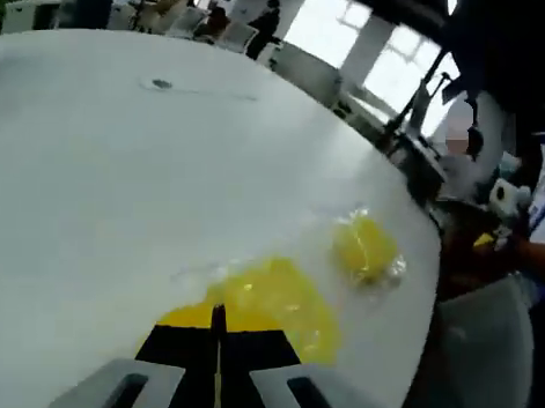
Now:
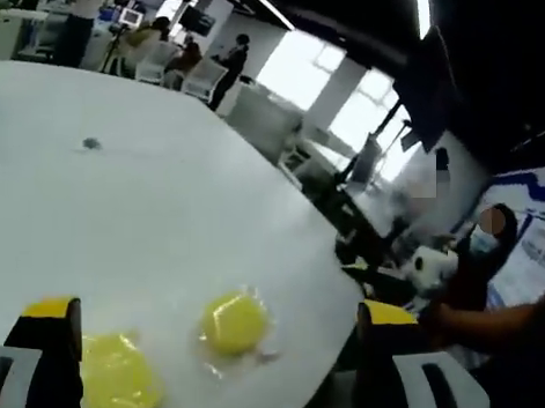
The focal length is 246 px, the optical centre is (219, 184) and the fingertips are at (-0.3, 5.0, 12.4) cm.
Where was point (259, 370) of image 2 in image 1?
[393, 292]
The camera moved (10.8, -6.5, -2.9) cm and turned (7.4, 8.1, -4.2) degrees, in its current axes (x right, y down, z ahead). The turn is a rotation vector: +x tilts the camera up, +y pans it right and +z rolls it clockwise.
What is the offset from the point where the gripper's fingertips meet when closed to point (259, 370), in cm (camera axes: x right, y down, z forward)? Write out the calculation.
Match in image 1: (393, 292)
Lens distortion: too large to triangulate
Estimated depth ≈ 25.2 cm
Right of the camera ≈ 5.3 cm
Down from the camera ≈ 24.6 cm
From the fingertips = (right, down, depth) − fingertips = (5.3, 24.6, 25.2) − (-0.3, 5.0, 12.4) = (5.6, 19.6, 12.8) cm
Is that point where the fingertips would close? no
